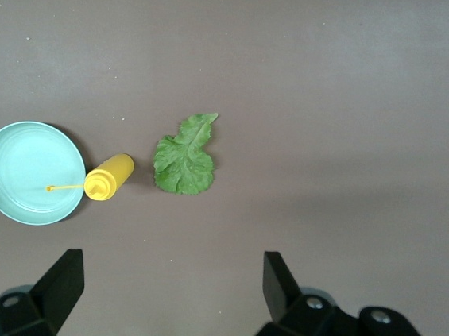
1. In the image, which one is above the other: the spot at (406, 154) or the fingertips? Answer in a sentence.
In the image, the spot at (406, 154) is above the fingertips.
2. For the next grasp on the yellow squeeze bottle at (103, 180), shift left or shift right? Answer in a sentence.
To grasp the yellow squeeze bottle at (103, 180), the jaws have to slide left.
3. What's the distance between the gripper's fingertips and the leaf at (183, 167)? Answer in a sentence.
The separation between the fingertips and the leaf at (183, 167) measures 16.3 inches.
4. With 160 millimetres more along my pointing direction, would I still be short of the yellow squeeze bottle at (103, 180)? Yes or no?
Yes.
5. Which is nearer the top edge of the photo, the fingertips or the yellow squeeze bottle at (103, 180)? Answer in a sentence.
The yellow squeeze bottle at (103, 180) is nearer the top of the photo than the fingertips.
